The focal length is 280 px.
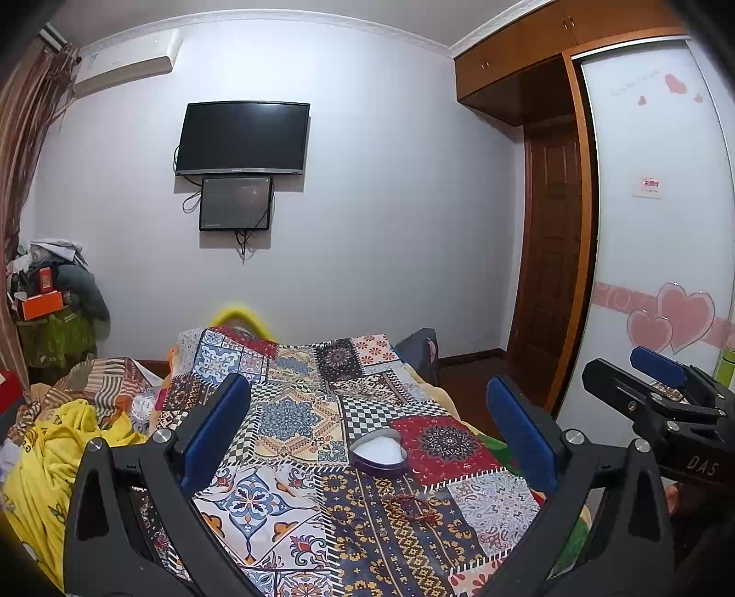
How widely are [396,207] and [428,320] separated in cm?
81.1

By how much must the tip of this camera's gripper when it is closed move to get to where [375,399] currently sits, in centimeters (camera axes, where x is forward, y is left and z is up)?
(57.0, -1.8, -23.2)

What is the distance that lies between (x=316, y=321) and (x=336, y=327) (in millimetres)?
132

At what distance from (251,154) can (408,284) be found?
125.0cm

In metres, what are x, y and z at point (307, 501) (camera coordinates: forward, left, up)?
(0.309, 0.085, -0.285)

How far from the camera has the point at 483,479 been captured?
0.348 metres

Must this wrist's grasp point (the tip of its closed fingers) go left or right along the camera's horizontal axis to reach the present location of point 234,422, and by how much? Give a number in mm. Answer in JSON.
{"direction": "left", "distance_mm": 51}

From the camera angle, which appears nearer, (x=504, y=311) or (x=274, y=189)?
(x=274, y=189)

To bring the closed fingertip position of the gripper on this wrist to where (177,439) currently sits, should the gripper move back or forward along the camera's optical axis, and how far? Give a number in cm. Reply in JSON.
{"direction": "back", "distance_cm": 6.6}

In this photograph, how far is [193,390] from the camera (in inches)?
22.65

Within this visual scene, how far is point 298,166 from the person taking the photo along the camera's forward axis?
1.384 meters

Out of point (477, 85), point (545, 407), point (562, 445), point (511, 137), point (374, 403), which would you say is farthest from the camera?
point (511, 137)

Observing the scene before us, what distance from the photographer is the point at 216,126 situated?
116.3 cm

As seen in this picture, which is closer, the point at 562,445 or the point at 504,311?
the point at 562,445

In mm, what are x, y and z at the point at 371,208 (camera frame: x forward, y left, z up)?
(1643, -22, 531)

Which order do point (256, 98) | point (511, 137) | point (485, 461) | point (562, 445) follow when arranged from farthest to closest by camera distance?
1. point (511, 137)
2. point (256, 98)
3. point (485, 461)
4. point (562, 445)

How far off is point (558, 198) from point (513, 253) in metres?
0.634

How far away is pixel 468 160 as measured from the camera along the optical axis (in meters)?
1.800

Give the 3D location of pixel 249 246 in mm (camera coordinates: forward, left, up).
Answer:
(1451, 659, 275)

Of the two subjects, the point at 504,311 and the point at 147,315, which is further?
the point at 504,311

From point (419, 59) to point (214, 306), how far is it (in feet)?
7.152

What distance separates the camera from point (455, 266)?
1938mm

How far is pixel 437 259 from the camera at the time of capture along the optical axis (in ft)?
6.151

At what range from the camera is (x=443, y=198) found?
5.884 feet

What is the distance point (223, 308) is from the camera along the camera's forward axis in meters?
1.463

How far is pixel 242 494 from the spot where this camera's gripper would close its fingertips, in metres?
0.319

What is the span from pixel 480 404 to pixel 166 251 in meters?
2.095
